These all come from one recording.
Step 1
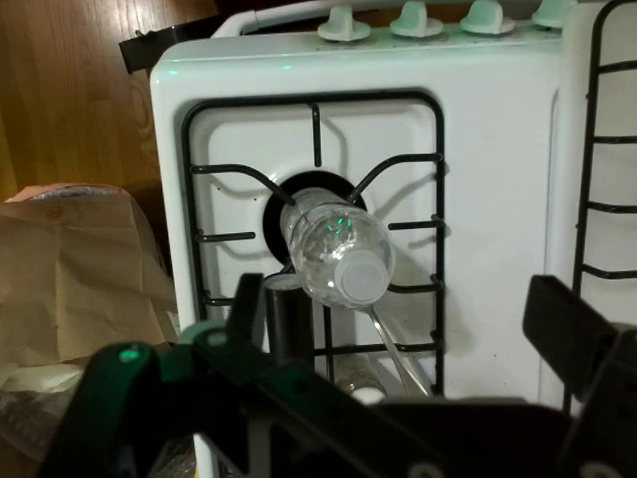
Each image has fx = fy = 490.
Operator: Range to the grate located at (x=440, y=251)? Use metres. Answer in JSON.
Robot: {"result_m": 0.465}
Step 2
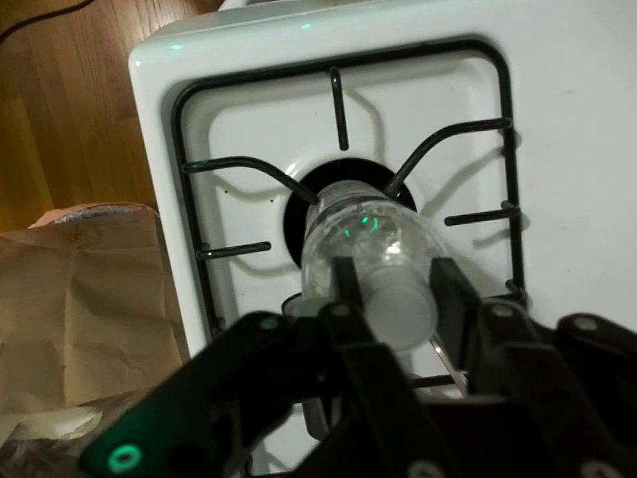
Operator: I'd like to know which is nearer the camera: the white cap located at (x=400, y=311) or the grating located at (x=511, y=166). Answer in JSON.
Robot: {"result": "white cap"}
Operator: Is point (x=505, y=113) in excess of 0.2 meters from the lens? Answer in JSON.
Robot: {"result": true}
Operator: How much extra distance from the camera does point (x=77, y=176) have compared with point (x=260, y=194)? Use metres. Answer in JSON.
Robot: {"result_m": 0.926}
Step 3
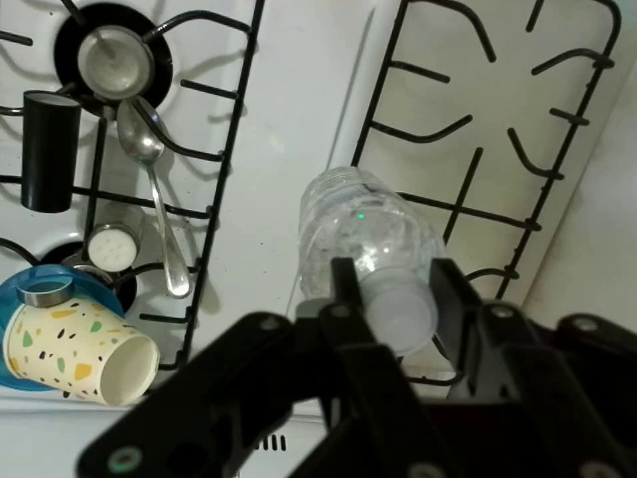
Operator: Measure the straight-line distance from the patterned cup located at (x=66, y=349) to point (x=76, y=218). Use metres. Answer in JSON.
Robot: {"result_m": 0.143}
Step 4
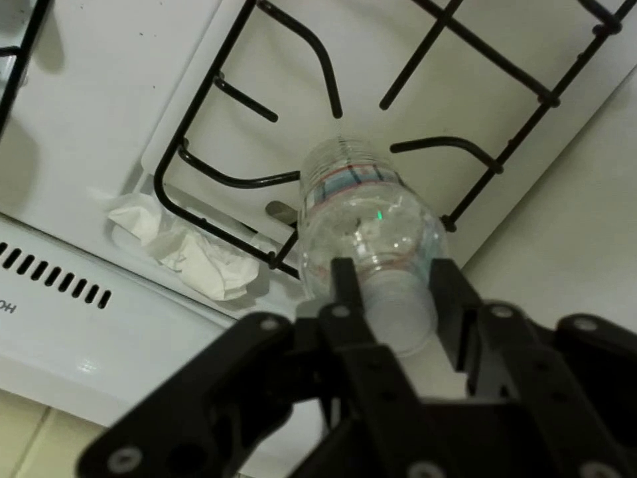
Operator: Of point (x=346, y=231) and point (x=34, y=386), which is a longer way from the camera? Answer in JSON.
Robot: {"result": "point (x=34, y=386)"}
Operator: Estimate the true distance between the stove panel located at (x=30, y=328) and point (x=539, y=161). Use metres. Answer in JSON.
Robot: {"result_m": 0.429}
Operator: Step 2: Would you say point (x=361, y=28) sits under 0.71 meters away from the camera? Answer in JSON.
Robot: {"result": true}
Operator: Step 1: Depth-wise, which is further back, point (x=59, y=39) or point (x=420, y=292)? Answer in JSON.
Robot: {"result": "point (x=59, y=39)"}
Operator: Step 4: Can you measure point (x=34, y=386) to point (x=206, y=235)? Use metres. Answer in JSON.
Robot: {"result_m": 0.174}
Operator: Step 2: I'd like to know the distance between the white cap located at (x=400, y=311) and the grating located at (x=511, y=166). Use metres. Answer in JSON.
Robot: {"result_m": 0.223}
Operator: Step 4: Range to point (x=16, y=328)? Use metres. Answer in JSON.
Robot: {"result_m": 0.349}
